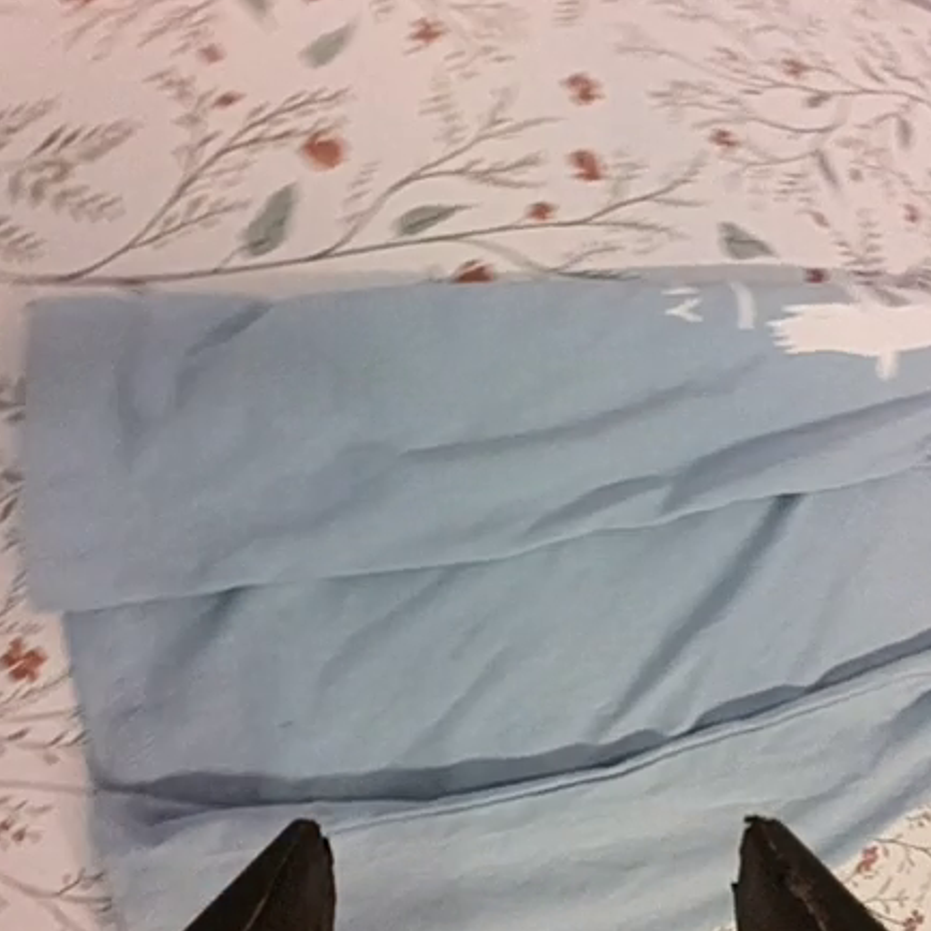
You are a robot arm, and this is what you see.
find the forward offset of the cloth at (524, 584) from the fingertips along the gripper's pointing direction
Use mm.
147

Gripper aimed at the cloth at (524, 584), within 30 mm? Write 1 for yes and 0 for no.
0

